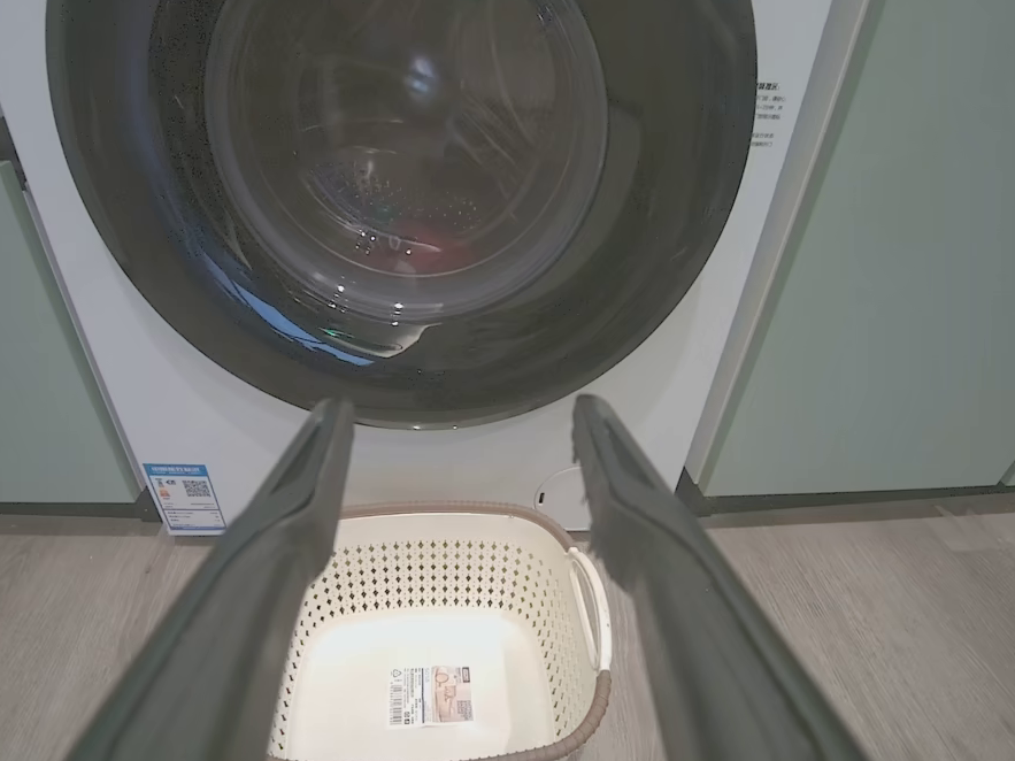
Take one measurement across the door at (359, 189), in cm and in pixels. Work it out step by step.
Actual size ≈ 47.8 cm
Edge pixels: (78, 189), (737, 189)
Size in pixels = 737 − 78 = 659 px
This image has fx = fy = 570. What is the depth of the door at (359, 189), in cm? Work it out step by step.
Depth = focal length × actual size ÷ size in pixels = 570 × 47.8 ÷ 659 = 41.3 cm
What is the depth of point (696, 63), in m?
0.374
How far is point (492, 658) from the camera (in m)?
0.580
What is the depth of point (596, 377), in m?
0.503
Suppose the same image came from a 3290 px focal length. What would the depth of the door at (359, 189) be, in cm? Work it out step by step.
Depth = focal length × actual size ÷ size in pixels = 3290 × 47.8 ÷ 659 = 238.6 cm
